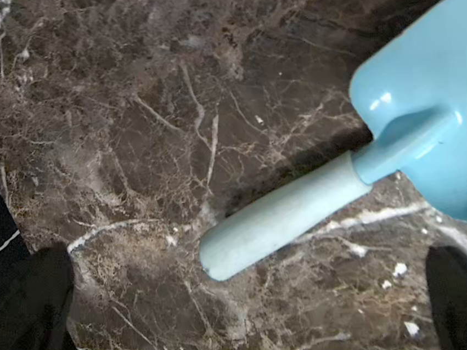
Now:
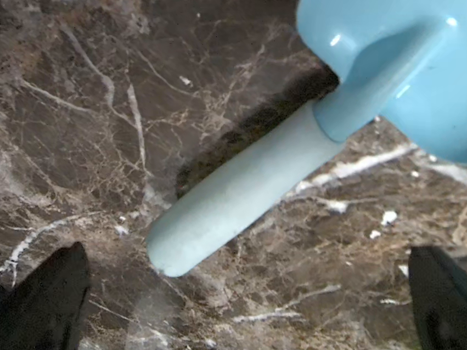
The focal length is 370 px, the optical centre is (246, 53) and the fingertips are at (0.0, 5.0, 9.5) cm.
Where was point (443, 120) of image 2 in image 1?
[448, 185]
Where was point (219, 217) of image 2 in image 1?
[265, 228]
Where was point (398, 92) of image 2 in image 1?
[417, 154]
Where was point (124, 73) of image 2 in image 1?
[215, 105]
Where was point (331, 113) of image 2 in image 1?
[364, 161]
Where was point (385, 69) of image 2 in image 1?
[408, 134]
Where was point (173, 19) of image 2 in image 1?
[262, 73]
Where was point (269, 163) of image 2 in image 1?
[312, 191]
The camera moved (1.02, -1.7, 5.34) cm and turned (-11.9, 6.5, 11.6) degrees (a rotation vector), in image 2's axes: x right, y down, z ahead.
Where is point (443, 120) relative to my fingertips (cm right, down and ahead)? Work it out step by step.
Same point in image 1: (448, 185)
Lens distortion: small, but non-square pixels can throw off triangulation
Depth: about 10.8 cm
Right of the camera: about 5.8 cm
Down from the camera: about 1.8 cm
From the fingertips = (right, down, depth) - fingertips = (5.8, 1.8, 10.8) - (0.0, 5.0, 9.5) = (5.8, -3.2, 1.3) cm
Would closing now pinch that exact spot? no
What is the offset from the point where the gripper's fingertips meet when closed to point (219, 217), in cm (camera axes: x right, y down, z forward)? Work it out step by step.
Same point in image 1: (265, 228)
Lens distortion: small
With the camera's turn undone = (265, 228) rotated by (11.9, -6.5, -11.6) degrees = (248, 139)
Shift in y = 139 - 217 = -78 px
Pixels from centre = 139 - 53 = 86 px
Depth = (focal length * move down - pixels from centre * move ahead) / shift = (370 * (-1.7) - 86 * 5.34) / (-78) = (-629 - 459.24) / (-78) = -1088.24 / (-78) = 14.0 cm
Right of the camera: about -1.0 cm
Down from the camera: about 5.8 cm
From the fingertips = (right, down, depth) - fingertips = (-1.0, 5.8, 14.0) - (0.0, 5.0, 9.5) = (-1.0, 0.8, 4.5) cm
Would closing now pinch that exact spot? no
